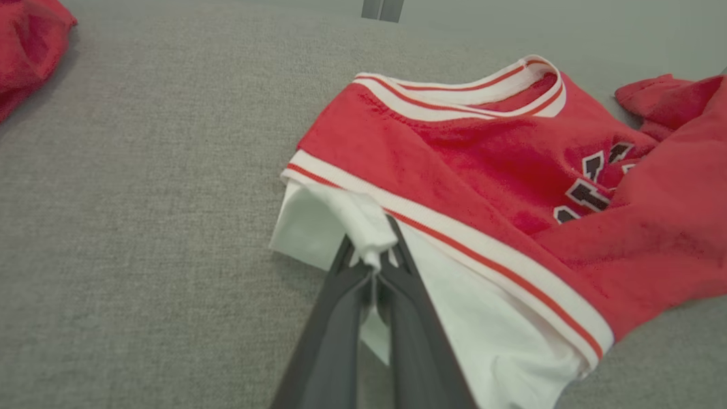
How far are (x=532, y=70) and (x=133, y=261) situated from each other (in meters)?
0.285

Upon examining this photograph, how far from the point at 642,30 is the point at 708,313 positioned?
33.59 inches

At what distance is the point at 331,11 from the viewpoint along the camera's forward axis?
610 millimetres

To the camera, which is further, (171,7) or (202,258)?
(171,7)

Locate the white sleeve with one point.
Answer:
[364,234]

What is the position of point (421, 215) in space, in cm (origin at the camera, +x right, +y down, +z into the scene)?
(2.7, 0.5, 15.3)

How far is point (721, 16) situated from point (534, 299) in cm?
109.2

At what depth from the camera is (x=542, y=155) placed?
6.68 inches

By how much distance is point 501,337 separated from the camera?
12.3 cm

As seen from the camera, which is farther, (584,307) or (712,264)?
(712,264)

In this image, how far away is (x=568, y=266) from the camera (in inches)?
5.24

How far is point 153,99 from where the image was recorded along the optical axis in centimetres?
18.5

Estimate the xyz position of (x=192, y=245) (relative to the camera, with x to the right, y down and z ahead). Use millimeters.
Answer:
(-70, 17, 135)

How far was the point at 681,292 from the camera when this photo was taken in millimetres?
137

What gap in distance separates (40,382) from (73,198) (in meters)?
0.074

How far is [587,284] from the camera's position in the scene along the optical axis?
0.422ft

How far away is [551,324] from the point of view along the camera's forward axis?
0.399ft

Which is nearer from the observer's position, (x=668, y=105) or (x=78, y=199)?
(x=78, y=199)
